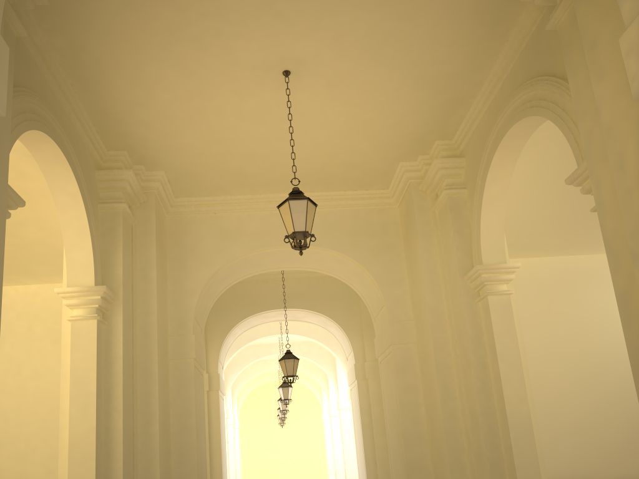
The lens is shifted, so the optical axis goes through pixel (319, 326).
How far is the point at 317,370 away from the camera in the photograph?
27.5 metres

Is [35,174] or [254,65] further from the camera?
[35,174]

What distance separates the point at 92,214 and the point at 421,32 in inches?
198

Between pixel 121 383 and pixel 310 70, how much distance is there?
5.00 metres

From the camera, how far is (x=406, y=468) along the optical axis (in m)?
9.56

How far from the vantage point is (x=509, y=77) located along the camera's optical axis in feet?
23.5

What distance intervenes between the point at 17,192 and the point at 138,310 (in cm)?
334

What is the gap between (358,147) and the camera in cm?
904

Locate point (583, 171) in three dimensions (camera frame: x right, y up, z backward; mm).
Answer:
(2576, 1516, -5328)

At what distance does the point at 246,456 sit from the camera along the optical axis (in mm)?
35147

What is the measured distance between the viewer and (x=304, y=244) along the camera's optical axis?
21.3 ft

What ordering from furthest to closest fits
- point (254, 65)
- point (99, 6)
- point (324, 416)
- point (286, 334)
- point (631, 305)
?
point (324, 416)
point (286, 334)
point (254, 65)
point (99, 6)
point (631, 305)

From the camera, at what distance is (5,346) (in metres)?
13.9

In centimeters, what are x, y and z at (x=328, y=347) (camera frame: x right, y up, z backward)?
(33, -77, -1994)

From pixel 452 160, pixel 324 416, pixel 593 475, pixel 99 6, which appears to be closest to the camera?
pixel 99 6

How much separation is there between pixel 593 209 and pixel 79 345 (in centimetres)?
652

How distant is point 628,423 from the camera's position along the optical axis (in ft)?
48.3

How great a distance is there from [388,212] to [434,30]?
14.0 feet

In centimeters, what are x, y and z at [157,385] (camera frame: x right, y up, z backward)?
(-254, -93, -858)

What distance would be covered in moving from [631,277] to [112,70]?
632cm

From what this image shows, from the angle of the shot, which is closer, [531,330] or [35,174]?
[35,174]

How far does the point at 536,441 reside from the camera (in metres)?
8.06
